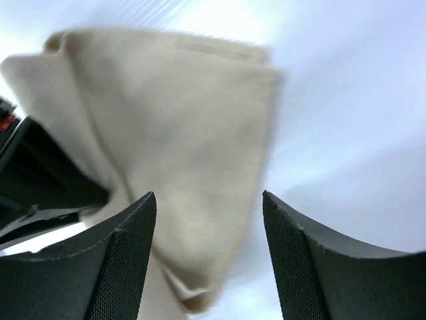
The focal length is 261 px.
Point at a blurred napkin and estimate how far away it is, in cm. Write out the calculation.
Location: (187, 120)
Edges: (114, 27), (238, 251)
Span in the image = √((238 − 114)² + (251 − 27)²) = 256 px
True span ≈ 19.1 cm
Depth = focal length × true span ÷ span in the image = 261 × 19.1 ÷ 256 = 19.5 cm
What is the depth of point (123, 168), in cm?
21.5
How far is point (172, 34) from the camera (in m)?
0.178
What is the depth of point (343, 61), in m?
0.149
